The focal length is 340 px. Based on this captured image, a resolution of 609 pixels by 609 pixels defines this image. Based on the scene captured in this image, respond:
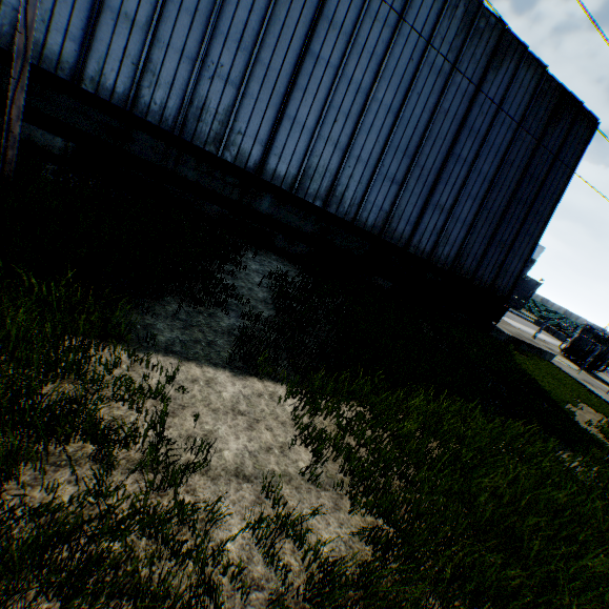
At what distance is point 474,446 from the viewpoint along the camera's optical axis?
19.1ft

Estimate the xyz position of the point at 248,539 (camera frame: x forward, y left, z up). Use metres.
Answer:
(3.12, 0.53, -2.22)

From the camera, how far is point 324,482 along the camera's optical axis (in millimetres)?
4148

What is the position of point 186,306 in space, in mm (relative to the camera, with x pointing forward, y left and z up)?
(6377, 2228, -49)

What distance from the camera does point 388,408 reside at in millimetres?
5831

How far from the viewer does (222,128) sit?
38.3ft

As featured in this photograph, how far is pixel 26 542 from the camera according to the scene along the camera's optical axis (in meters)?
2.15

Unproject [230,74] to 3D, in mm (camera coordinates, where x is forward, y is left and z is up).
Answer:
(11353, 2434, 7589)

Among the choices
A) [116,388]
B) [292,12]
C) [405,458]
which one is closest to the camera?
[116,388]

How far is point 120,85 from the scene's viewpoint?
1050 cm

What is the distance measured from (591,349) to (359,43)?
2666 centimetres

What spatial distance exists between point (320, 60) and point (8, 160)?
33.4 feet

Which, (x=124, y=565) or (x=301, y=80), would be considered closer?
(x=124, y=565)

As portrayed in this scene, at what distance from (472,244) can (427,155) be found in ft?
16.1

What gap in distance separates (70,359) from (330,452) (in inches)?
136

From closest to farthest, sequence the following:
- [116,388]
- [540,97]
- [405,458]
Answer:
[116,388] → [405,458] → [540,97]

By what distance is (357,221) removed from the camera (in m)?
14.1

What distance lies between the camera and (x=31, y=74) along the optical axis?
32.2ft

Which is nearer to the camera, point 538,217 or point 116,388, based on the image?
point 116,388

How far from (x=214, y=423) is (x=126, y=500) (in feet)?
4.56

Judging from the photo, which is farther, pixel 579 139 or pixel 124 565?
pixel 579 139

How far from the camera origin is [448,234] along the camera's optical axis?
15719 millimetres

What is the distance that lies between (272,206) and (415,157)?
21.0ft
